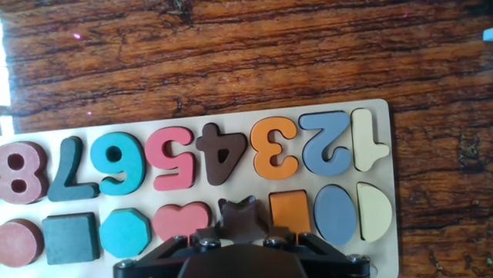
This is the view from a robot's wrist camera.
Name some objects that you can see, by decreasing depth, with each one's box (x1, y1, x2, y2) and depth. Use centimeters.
1. wooden puzzle board: [0, 100, 399, 278]; 25.4 cm
2. teal number six: [90, 133, 146, 195]; 25.4 cm
3. cream semicircle block: [357, 182, 393, 242]; 25.3 cm
4. red heart block: [0, 219, 44, 267]; 25.3 cm
5. teal octagon block: [99, 208, 152, 258]; 25.2 cm
6. red number five: [0, 142, 48, 204]; 25.1 cm
7. red heart block: [152, 202, 211, 241]; 25.0 cm
8. blue oval block: [314, 185, 357, 246]; 25.0 cm
9. red number five: [145, 127, 195, 191]; 24.9 cm
10. orange square block: [270, 191, 310, 234]; 24.8 cm
11. orange number three: [250, 117, 298, 180]; 24.5 cm
12. brown star block: [215, 196, 270, 244]; 23.3 cm

